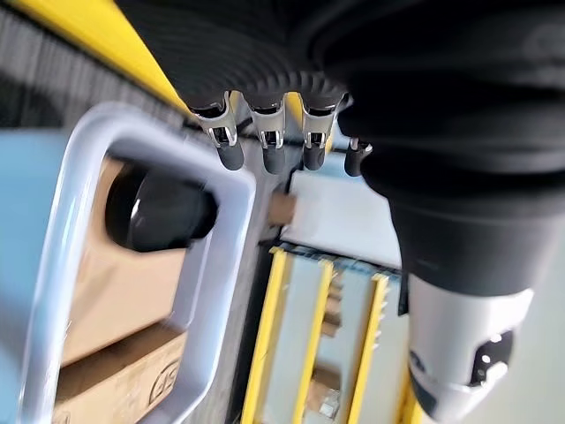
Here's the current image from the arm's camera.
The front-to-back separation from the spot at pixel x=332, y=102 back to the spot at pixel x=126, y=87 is 56.9 centimetres.
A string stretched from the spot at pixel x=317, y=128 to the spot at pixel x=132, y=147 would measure 28.3 centimetres.
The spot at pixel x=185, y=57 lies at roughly 7.1 centimetres from the camera.
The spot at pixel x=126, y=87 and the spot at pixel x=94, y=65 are 8.9 centimetres apart.
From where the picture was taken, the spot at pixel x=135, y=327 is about 46.7 centimetres away.
